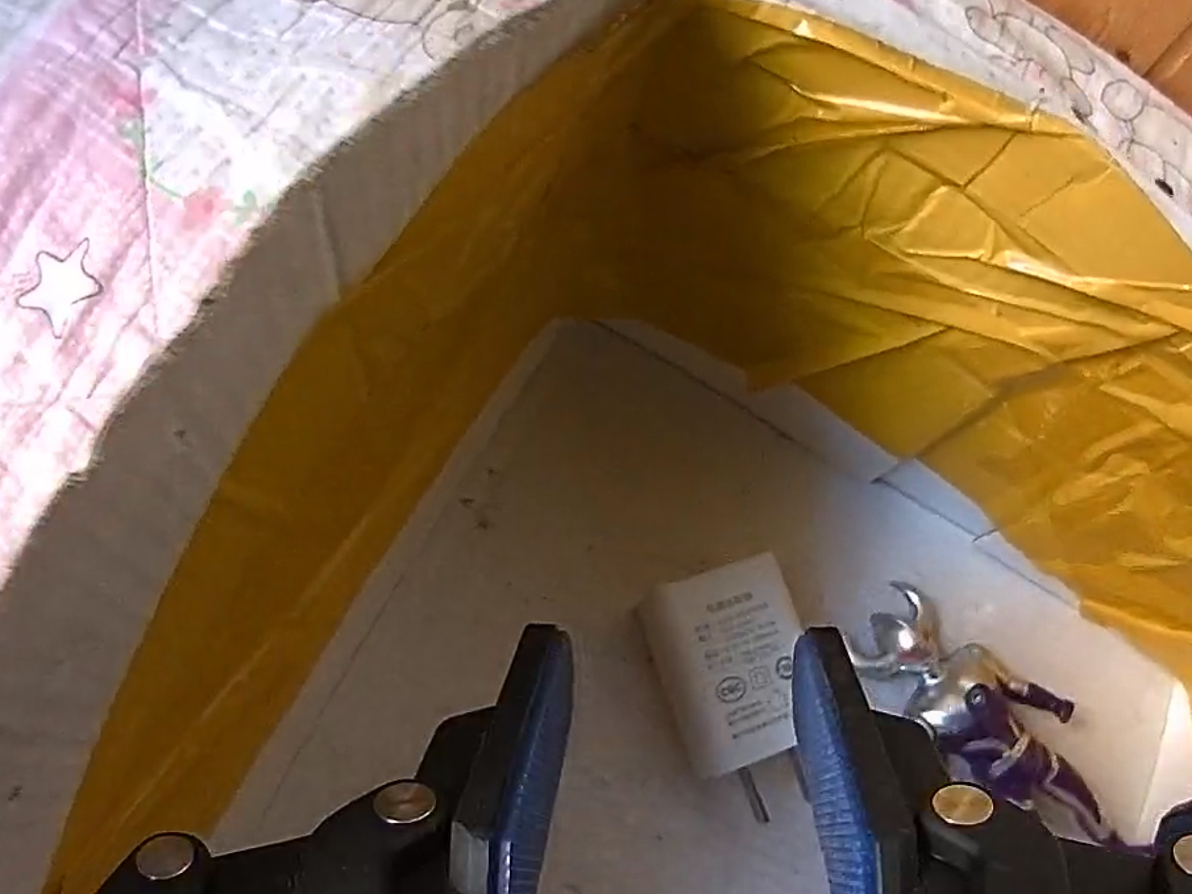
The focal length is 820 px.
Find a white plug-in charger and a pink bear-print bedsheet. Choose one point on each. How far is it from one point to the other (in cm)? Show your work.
White plug-in charger: pixel (719, 686), depth ≈ 16.2 cm
Pink bear-print bedsheet: pixel (28, 120), depth ≈ 18.4 cm
Difference across the image ≈ 26.5 cm
Depth difference = 18.4 − 16.2 = 2.2 cm
Straight-line distance = √(difference across the image² + depth difference²) = √(26.5² + 2.2²) = 26.6 cm
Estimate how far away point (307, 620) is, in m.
0.129
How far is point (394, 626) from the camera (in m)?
0.168
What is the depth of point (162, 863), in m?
0.063
